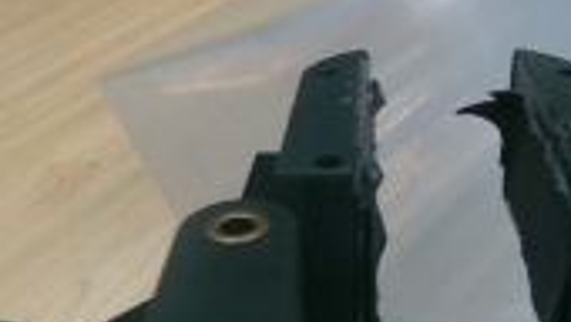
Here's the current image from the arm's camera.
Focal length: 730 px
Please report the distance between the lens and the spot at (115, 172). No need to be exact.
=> 440 mm or so.
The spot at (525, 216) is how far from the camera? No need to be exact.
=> It's 103 mm away.
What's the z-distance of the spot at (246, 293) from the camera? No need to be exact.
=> It's roughly 68 mm from the lens.
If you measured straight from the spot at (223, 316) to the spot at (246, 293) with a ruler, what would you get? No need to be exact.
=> Around 4 mm, point to point.
